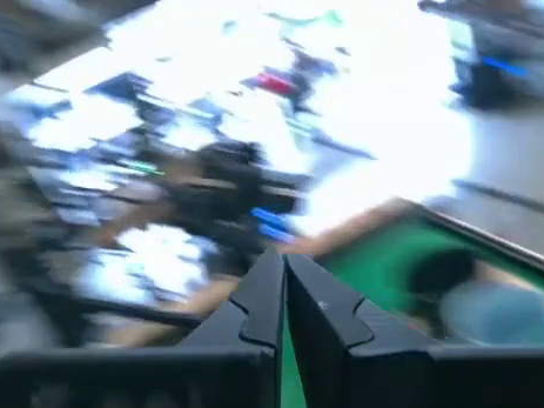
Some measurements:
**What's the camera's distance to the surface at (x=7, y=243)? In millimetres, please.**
About 2712 millimetres

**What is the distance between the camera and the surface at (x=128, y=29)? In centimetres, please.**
About 289.0 centimetres

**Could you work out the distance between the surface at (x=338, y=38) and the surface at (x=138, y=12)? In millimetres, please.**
About 1607 millimetres

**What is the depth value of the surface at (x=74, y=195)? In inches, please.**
About 108.5 inches

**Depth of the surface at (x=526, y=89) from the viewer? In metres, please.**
About 2.878 metres

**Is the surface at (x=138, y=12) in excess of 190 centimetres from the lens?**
Yes

